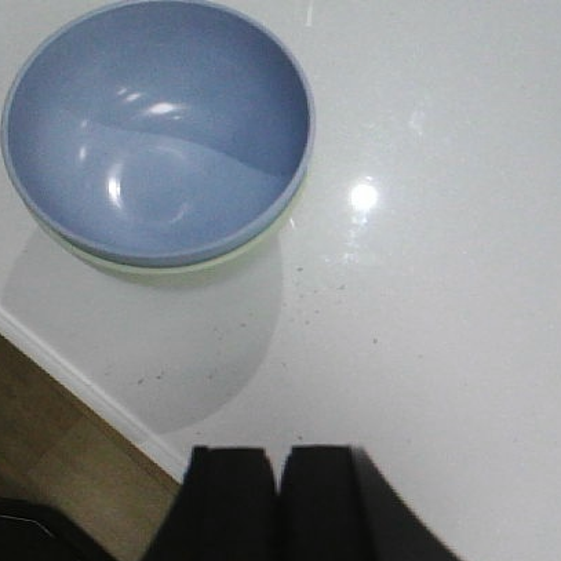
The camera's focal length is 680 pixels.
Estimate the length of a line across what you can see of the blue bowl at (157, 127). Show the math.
Physical span ≈ 13.2 cm
Edges: (2, 134), (312, 134)
Span in the image = 312 − 2 = 310 px
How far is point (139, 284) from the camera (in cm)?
34.2
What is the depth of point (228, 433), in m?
0.315
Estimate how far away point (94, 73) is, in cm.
32.8
